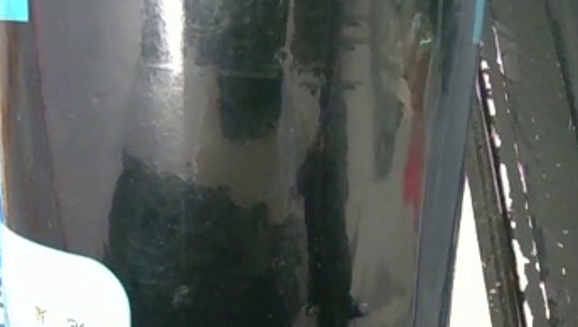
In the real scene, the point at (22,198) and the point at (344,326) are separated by 4.0 cm, point to point.
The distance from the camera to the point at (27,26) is 8.0 cm.
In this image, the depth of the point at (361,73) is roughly 7.7 cm.
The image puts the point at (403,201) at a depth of 8.2 cm.
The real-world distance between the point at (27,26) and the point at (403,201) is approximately 4.6 cm.
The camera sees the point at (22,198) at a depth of 8.5 cm.
